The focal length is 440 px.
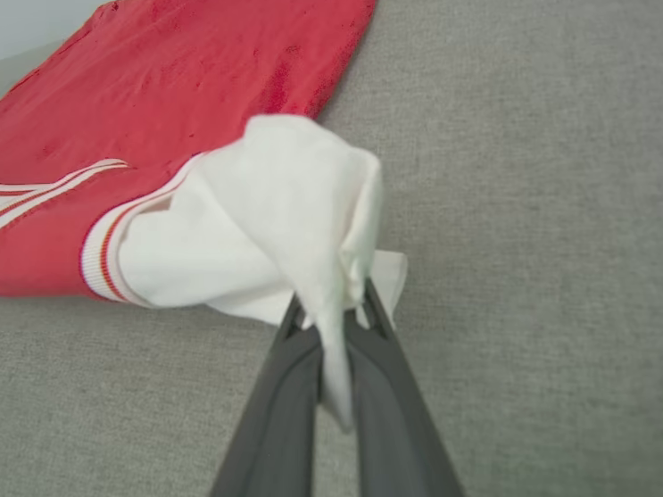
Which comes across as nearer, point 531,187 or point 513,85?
point 531,187

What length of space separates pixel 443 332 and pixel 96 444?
0.14 metres

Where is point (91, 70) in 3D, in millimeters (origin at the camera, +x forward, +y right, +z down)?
(333, -187, -139)

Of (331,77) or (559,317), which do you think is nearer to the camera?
(559,317)

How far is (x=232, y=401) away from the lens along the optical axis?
15.9 centimetres

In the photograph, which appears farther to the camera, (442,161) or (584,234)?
(442,161)

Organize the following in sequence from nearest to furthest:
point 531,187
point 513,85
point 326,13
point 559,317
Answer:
point 559,317 → point 531,187 → point 513,85 → point 326,13

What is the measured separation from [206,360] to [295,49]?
0.606 feet

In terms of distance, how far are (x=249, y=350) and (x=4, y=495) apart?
0.12 metres

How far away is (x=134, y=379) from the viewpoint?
6.95 inches

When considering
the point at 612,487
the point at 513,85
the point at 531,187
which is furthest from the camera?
the point at 513,85

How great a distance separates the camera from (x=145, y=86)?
0.29m

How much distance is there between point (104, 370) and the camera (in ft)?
0.60

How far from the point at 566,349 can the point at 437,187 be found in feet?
0.25

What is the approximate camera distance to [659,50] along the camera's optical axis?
186 mm

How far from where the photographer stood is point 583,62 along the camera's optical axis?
0.19 meters

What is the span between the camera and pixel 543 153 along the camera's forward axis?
0.567ft

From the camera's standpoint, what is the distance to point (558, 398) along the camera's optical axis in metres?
0.13

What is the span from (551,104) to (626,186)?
0.05 m

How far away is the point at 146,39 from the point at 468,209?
0.965ft

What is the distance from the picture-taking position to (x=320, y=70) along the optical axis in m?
0.23

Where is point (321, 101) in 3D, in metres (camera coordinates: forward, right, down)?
(0.222, -0.005, -0.076)

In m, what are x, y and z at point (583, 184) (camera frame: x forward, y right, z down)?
(0.162, 0.095, -0.024)
